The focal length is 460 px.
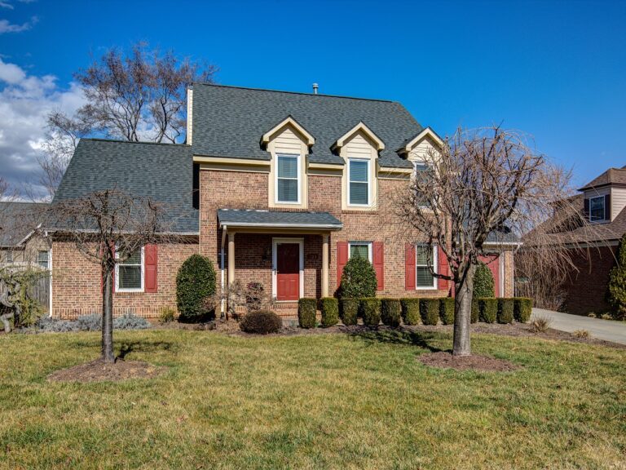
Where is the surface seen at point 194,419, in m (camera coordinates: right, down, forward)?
(-1.50, 2.33, 5.86)

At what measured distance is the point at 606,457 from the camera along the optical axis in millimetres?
4844

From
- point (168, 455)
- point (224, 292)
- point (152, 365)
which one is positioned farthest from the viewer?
point (224, 292)

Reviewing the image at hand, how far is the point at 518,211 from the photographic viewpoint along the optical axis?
8.72m

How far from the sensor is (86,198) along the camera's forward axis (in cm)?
814

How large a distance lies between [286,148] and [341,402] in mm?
11099

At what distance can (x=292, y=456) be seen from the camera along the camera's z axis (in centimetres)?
477

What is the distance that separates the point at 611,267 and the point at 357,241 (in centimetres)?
1042

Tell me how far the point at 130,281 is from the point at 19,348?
16.4ft

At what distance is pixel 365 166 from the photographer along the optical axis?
55.3ft

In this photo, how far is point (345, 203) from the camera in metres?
16.5

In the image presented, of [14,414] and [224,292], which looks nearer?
[14,414]

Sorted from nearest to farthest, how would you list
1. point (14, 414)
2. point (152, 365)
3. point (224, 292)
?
1. point (14, 414)
2. point (152, 365)
3. point (224, 292)

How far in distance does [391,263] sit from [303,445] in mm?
12189

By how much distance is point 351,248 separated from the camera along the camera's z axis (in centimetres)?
1661

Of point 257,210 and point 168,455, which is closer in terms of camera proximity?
point 168,455

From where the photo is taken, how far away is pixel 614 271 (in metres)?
17.6

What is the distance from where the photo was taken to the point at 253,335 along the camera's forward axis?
485 inches

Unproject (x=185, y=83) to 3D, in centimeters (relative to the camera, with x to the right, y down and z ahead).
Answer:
(-880, -1044, 3189)

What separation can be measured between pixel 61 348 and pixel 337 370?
6.27 metres

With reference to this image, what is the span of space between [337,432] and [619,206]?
65.3 feet

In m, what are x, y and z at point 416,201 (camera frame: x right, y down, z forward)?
(2.19, -0.71, 9.75)

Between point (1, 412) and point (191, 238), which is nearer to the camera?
point (1, 412)
